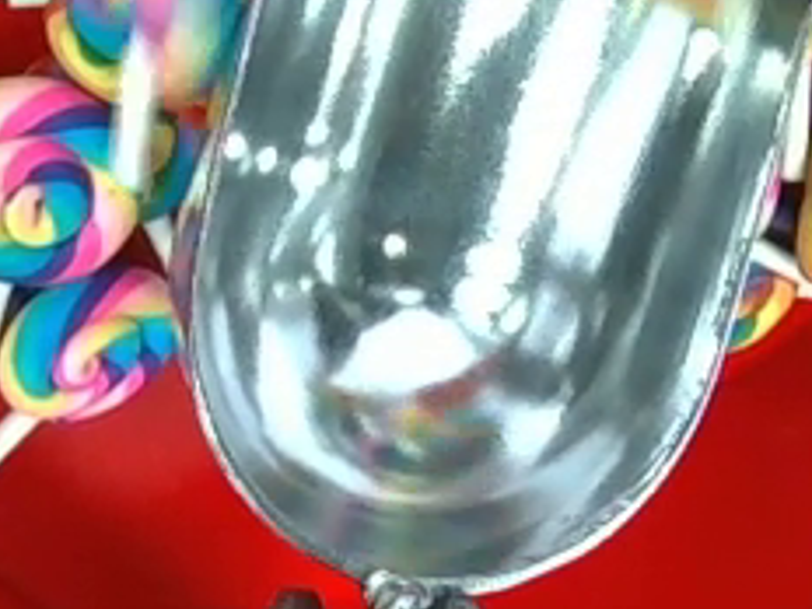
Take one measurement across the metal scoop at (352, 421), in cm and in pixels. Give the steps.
Physical size ≈ 4.7 cm
Endpoints: (193, 379), (643, 498)
Size in pixels = sqrt((643 - 193)^2 + (498 - 379)^2) = 465 px
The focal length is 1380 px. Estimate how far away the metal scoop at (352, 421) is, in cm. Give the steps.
Depth = focal length * physical size / size in pixels = 1380 * 4.7 / 465 = 13.9 cm
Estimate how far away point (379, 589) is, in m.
0.134
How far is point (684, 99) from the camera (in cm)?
13.8
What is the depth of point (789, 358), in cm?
23.4
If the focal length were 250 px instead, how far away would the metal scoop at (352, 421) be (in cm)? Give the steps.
Depth = focal length * physical size / size in pixels = 250 * 4.7 / 465 = 2.5 cm
